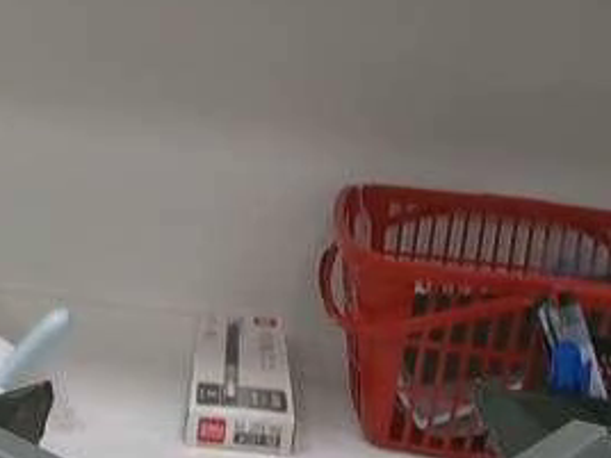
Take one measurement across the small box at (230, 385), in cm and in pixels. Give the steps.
Actual size ~ 5.8 cm
Edges: (190, 385), (292, 385)
Apparent size = 292 - 190 = 102 px
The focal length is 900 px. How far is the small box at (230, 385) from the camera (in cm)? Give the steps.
Distance from the camera = focal length * actual size / apparent size = 900 * 5.8 / 102 = 51.2 cm
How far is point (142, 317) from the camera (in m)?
0.637
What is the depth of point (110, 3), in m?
0.603
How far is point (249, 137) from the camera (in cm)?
61.6
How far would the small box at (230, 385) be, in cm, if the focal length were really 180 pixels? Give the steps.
Distance from the camera = focal length * actual size / apparent size = 180 * 5.8 / 102 = 10.2 cm
